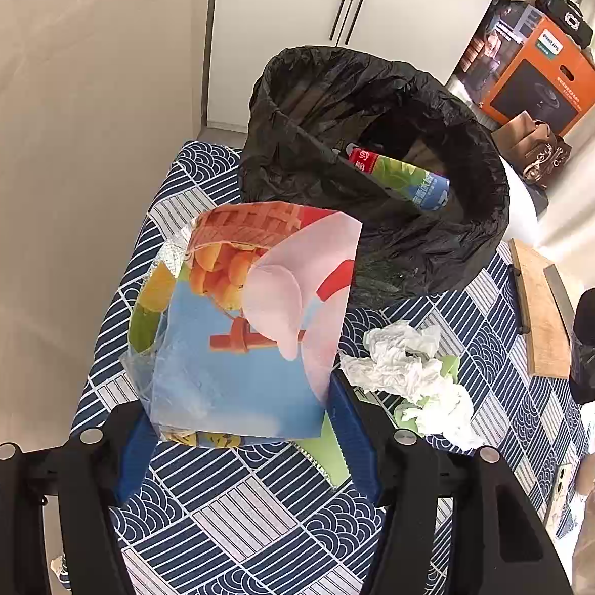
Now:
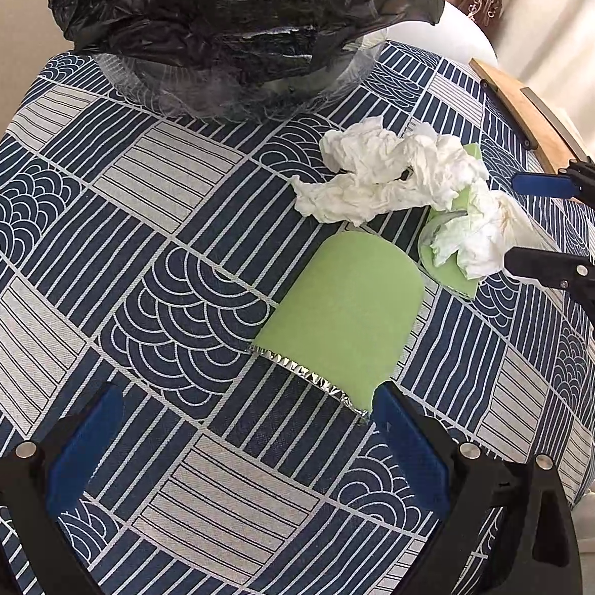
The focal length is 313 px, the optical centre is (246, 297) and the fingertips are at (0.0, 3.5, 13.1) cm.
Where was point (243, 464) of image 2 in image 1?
[266, 495]
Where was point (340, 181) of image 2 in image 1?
[366, 363]
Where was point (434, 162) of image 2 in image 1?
[417, 378]
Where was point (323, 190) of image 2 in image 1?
[356, 363]
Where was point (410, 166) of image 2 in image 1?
[404, 374]
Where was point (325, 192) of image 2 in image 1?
[357, 365]
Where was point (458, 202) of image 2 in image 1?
[420, 402]
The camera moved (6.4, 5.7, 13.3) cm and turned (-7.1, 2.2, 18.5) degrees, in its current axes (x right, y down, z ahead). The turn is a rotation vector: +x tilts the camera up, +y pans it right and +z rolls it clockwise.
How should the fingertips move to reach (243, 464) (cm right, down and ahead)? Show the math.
Same point in image 1: (266, 495)
Lens distortion: too large to triangulate
Depth by eye ≈ 13.9 cm
Right of the camera ≈ -0.1 cm
Down from the camera ≈ 8.3 cm
Offset = (right, down, depth) - fingertips = (-0.1, 8.3, 13.9) - (0.0, 3.5, 13.1) = (-0.1, 4.8, 0.8) cm
Between the fingers? no
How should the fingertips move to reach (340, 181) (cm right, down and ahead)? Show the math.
Same point in image 1: (366, 363)
Lens distortion: too large to triangulate
Depth by eye ≈ 16.1 cm
Right of the camera ≈ 5.3 cm
Down from the camera ≈ -6.5 cm
Offset = (right, down, depth) - fingertips = (5.3, -6.5, 16.1) - (0.0, 3.5, 13.1) = (5.3, -10.0, 3.0) cm
Between the fingers? no
